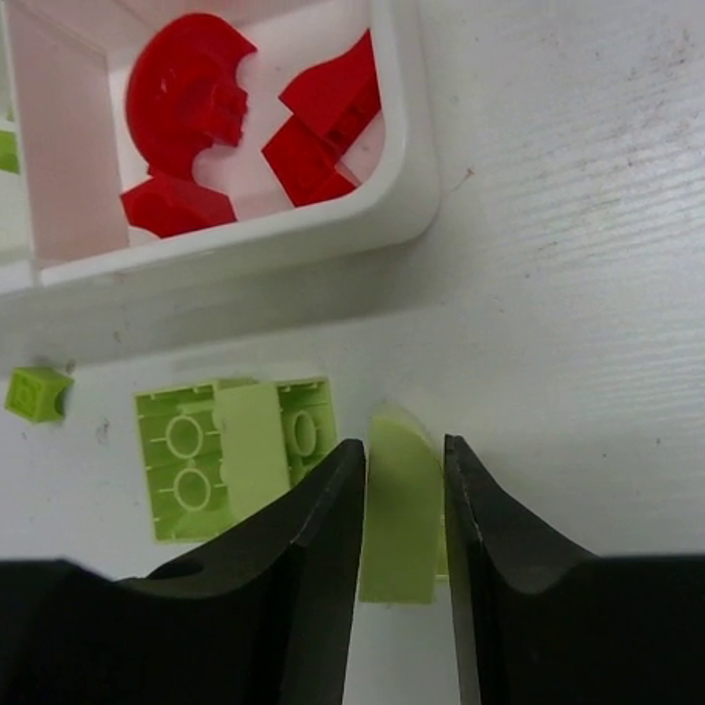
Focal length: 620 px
Is it true that the tiny green lego located at (37, 392) is anywhere but the left half of the image? -> no
The larger upturned green brick located at (228, 456) would linger in the frame longest under a pan in which direction, right or left? -> left
Going by the picture, should the larger upturned green brick located at (228, 456) be shifted left or right to make it less off-centre? -> right
Want the tiny green lego located at (37, 392) closer to the image centre? Push it from which side, left or right? -> left
